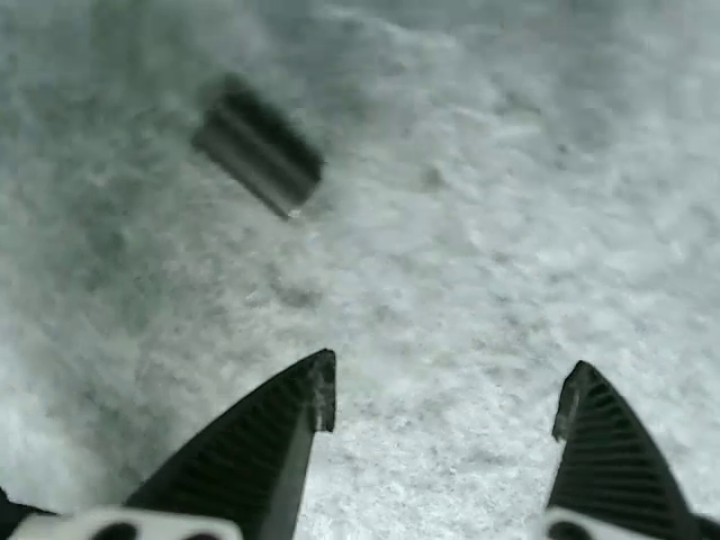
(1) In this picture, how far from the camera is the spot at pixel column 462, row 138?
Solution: around 145 millimeters
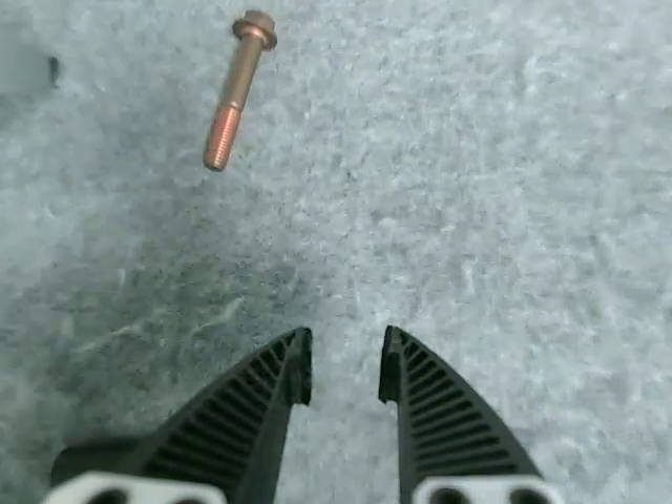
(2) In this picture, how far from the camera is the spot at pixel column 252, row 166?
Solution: around 205 millimeters
